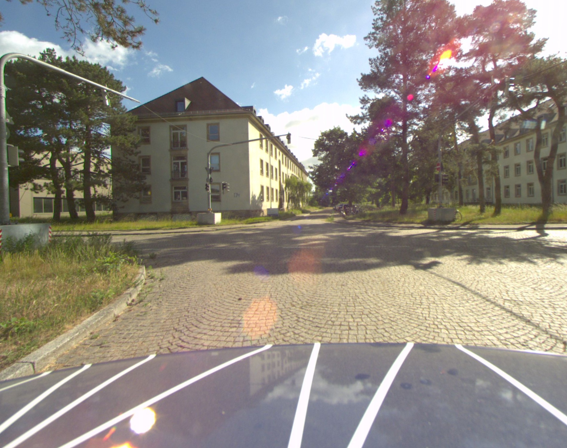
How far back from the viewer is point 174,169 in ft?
116

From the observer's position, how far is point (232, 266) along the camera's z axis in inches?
318

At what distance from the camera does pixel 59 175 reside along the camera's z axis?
2659 centimetres

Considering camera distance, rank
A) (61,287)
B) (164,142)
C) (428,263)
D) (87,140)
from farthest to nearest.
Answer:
1. (164,142)
2. (87,140)
3. (428,263)
4. (61,287)

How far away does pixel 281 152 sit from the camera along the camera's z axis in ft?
160

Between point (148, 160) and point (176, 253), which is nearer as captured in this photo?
point (176, 253)

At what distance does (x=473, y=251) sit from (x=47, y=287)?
11013mm

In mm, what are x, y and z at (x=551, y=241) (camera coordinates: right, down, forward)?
(10935, 712, 9942)

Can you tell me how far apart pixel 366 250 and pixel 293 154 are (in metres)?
60.2

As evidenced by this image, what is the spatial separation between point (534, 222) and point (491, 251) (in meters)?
11.0

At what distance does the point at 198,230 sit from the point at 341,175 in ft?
71.4

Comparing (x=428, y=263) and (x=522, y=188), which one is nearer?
(x=428, y=263)

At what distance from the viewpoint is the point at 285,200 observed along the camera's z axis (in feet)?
169

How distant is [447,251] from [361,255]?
3.01 m

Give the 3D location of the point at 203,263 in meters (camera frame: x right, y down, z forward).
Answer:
(-2.28, 1.14, 8.62)

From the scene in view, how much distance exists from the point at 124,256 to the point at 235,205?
23.8 meters

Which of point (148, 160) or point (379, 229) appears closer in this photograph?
point (379, 229)

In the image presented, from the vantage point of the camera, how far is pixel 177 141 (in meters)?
35.2

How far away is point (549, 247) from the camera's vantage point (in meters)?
8.69

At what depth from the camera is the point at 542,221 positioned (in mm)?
15251

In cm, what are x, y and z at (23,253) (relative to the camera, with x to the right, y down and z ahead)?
(-621, 67, 762)

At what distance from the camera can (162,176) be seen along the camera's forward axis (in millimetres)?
33872

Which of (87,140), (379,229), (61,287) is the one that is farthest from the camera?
(87,140)
